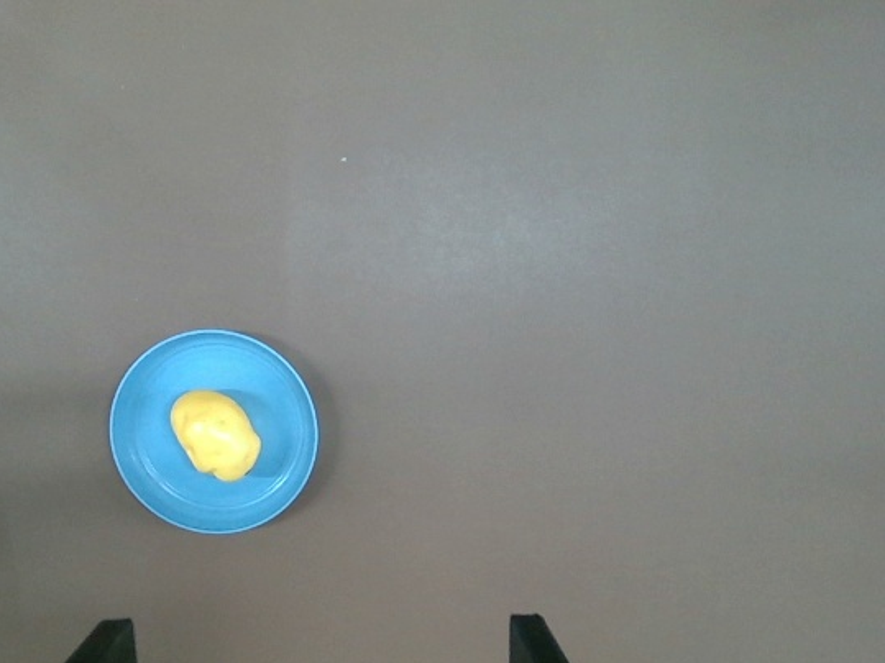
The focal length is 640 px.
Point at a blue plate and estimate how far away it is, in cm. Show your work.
Position in the image: (227, 361)
Opposite edges: (110, 431), (317, 431)
Size in pixels = 317 - 110 = 207 px
Physical size ≈ 19.8 cm
Depth = focal length · physical size / size in pixels = 640 · 19.8 / 207 = 61.2 cm
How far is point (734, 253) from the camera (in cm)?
59.4
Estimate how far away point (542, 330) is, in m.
0.61
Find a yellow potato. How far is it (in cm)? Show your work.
Position in the image: (217, 435)
Opposite edges: (192, 393), (241, 477)
Size in pixels = √((241 - 192)² + (477 - 393)²) = 97 px
Physical size ≈ 8.9 cm
Depth = focal length · physical size / size in pixels = 640 · 8.9 / 97 = 58.7 cm
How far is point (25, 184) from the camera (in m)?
0.59
